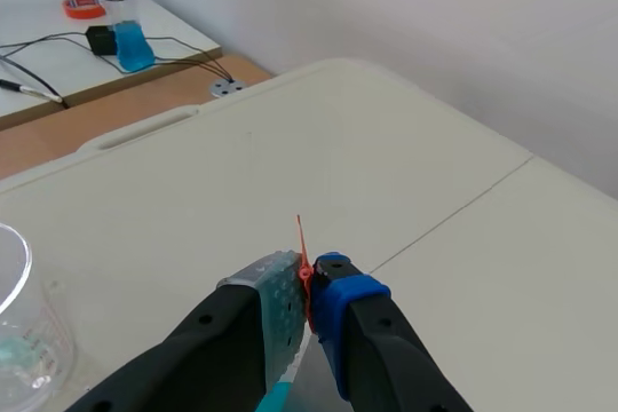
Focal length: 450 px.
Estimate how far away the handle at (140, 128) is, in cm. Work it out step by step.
Real size ≈ 12.3 cm
Opposite edges: (78, 152), (198, 107)
Apparent size = √((198 − 78)² + (152 − 107)²) = 128 px
Distance = focal length × real size ÷ apparent size = 450 × 12.3 ÷ 128 = 43.2 cm
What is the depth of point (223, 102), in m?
0.46
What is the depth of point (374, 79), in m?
0.52
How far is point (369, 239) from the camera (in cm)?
35.7
